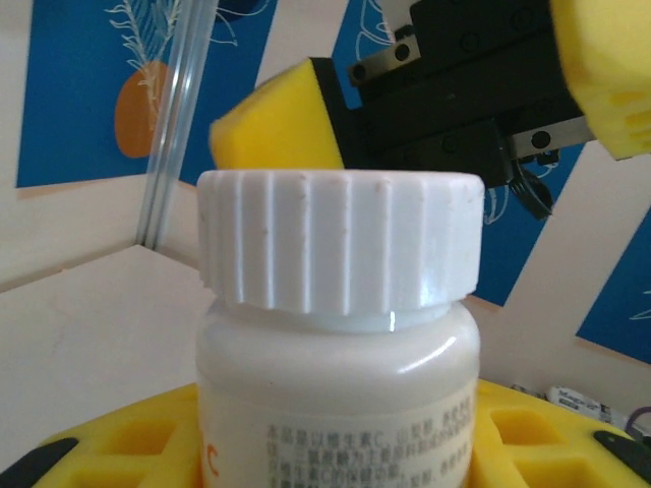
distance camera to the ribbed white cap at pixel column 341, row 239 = 2 inches
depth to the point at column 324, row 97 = 6 inches
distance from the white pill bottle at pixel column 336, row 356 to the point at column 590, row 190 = 27 inches
